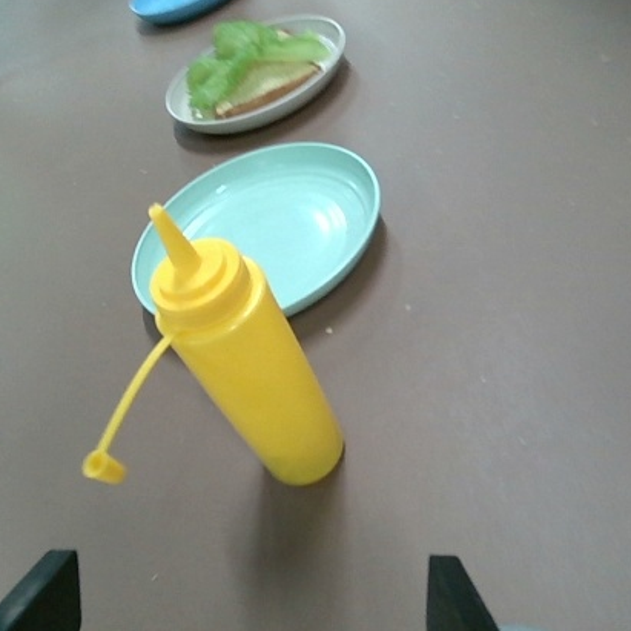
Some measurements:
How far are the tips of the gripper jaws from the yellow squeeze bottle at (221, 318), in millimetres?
95 millimetres
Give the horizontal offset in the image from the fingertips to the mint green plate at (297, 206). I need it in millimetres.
Right 13 millimetres
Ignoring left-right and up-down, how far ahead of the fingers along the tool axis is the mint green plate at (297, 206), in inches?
13 inches
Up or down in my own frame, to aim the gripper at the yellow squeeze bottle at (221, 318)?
Up
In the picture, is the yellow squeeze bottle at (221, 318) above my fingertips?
Yes
